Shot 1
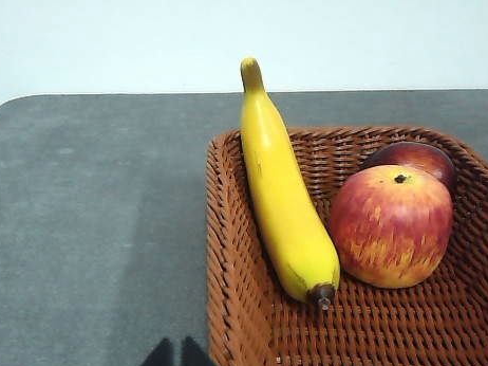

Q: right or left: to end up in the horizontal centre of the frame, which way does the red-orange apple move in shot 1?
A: left
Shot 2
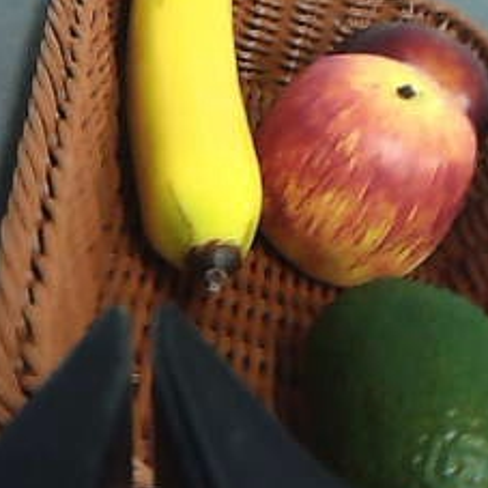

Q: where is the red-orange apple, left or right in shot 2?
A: right
